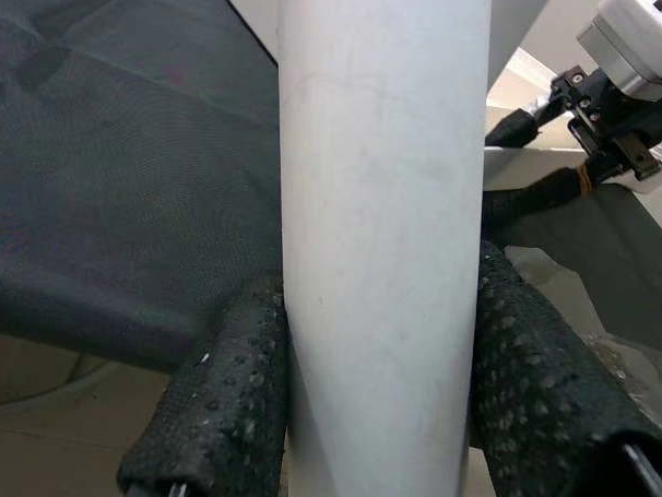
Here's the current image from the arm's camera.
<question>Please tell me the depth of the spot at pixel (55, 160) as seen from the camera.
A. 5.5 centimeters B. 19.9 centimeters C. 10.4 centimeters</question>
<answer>B.</answer>
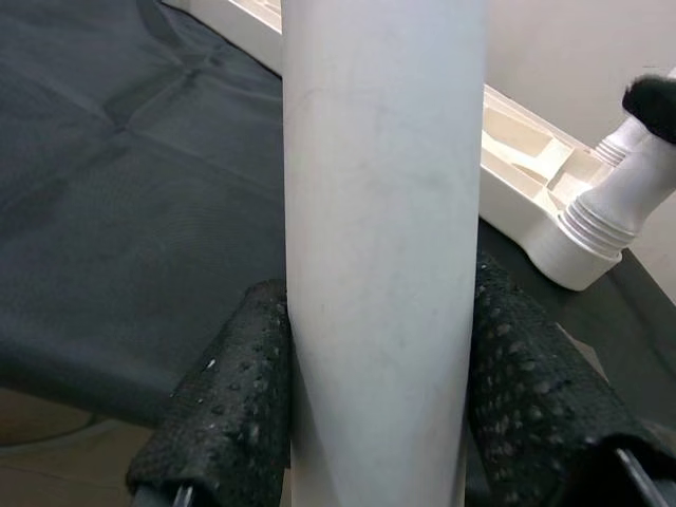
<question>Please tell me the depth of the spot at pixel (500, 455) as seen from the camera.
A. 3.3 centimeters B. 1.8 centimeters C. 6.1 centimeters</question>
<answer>C.</answer>
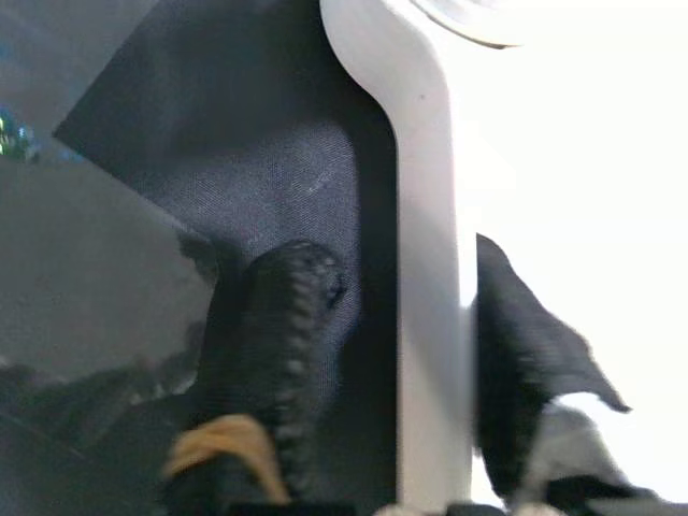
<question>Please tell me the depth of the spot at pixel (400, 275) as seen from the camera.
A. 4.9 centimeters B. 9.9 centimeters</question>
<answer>B.</answer>
